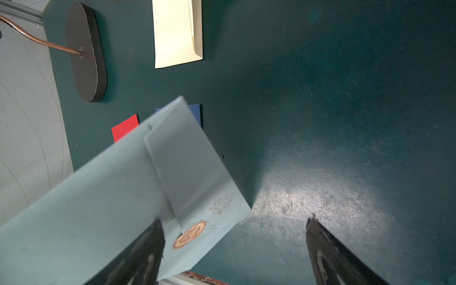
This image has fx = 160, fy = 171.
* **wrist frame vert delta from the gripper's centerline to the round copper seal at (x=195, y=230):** down by 4.1 centimeters
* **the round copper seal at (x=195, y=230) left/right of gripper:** left
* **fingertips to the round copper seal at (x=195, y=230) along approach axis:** 2.9 centimeters
